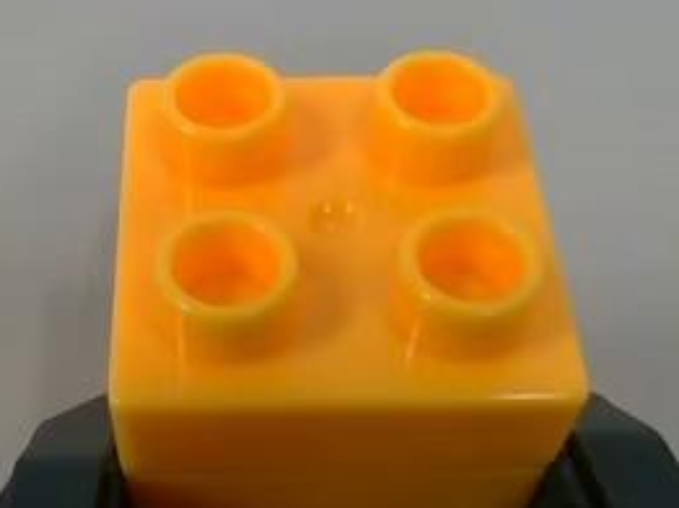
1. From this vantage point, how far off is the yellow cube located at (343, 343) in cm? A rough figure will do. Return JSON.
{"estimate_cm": 7}
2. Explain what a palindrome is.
A palindrome is a word or phrase that reads the same forwards and backwards, such as "level".
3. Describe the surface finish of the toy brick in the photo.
smooth and glossy
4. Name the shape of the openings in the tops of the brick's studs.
round
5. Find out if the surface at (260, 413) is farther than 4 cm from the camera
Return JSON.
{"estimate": true}
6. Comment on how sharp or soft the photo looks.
The photo looks somewhat soft, with little fine detail.
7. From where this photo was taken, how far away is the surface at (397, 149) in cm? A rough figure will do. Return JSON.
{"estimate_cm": 8}
